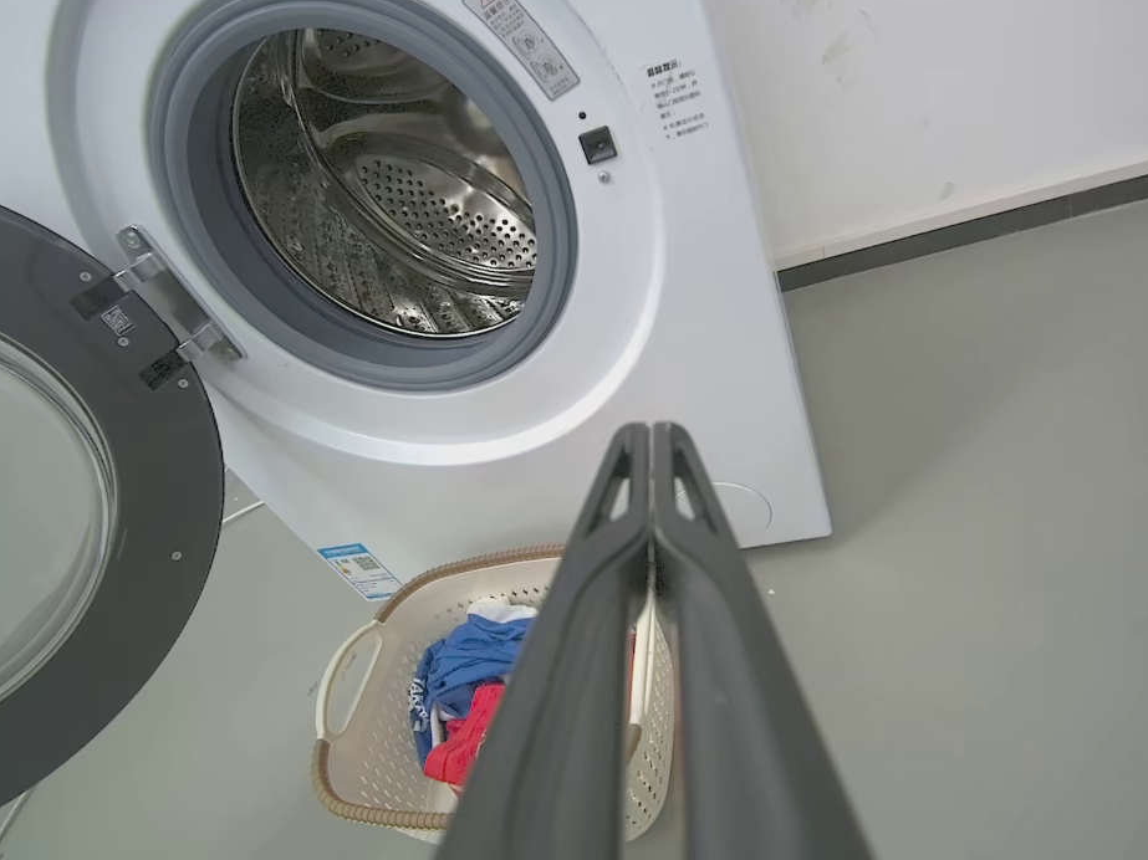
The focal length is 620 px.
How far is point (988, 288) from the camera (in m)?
0.93
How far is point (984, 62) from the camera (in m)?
0.88
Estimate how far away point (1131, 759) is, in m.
0.45
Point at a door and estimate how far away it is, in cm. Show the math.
Pixel: (11, 486)
Opposite edges: (36, 225), (36, 781)
Size in the image = 781 - 225 = 556 px
Physical size ≈ 42.4 cm
Depth = focal length · physical size / size in the image = 620 · 42.4 / 556 = 47.3 cm
